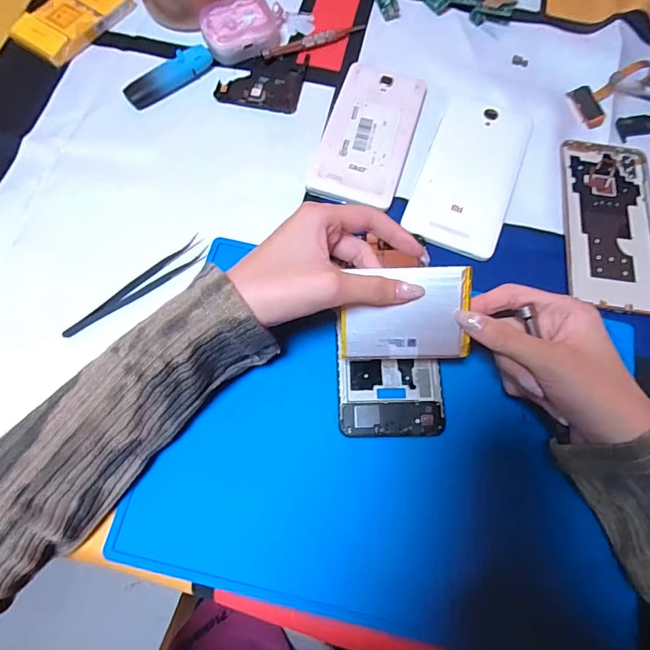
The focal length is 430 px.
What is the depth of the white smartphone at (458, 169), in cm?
35.7
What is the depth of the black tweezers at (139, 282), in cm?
31.7
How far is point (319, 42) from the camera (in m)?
0.40
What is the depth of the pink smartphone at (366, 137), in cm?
36.8
